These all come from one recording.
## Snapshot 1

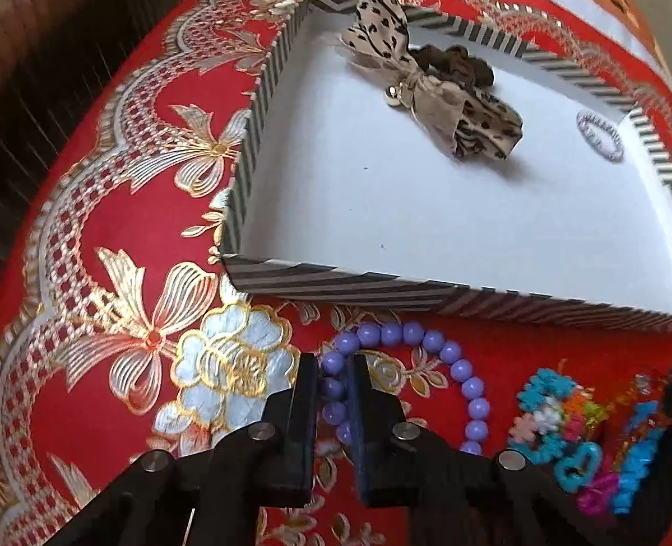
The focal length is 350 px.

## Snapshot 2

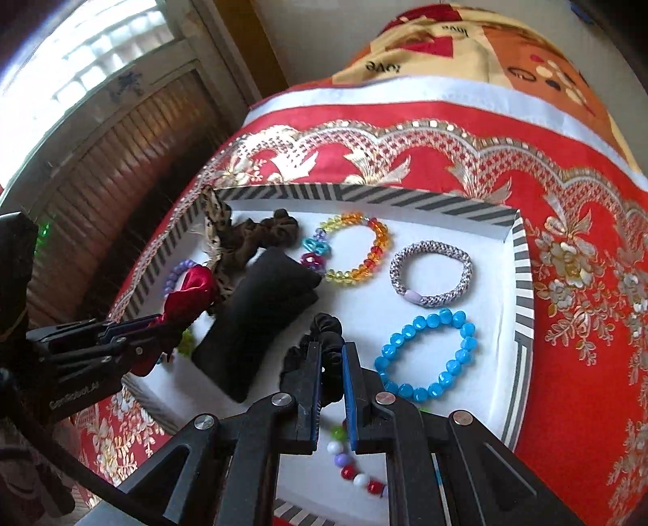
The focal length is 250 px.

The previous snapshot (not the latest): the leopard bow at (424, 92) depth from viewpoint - 178 mm.
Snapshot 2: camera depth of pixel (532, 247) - 157 mm.
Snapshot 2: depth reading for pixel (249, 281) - 168 mm.
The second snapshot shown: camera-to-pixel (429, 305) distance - 157 mm.
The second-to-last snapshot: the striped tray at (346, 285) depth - 115 mm.
